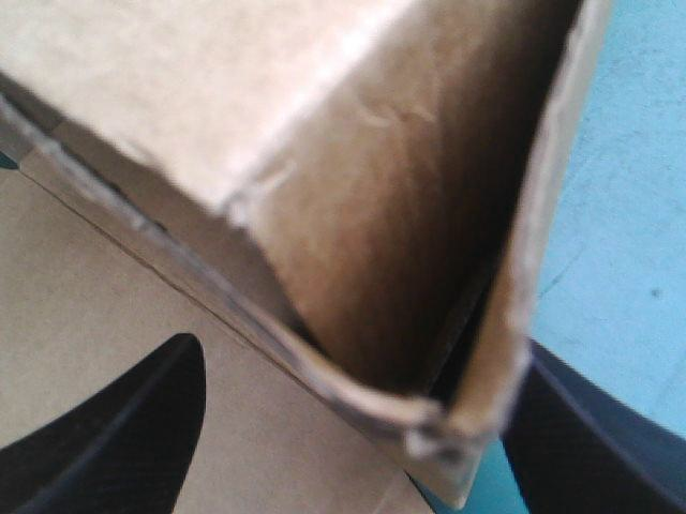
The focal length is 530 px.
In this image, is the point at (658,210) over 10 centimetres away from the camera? yes
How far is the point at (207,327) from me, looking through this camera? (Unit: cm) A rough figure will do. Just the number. 25
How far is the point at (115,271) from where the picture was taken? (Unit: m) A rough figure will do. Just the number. 0.27
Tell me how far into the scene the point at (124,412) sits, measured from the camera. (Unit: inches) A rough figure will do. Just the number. 3
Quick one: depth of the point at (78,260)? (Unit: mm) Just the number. 274
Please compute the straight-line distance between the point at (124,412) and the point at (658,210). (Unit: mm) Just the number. 225
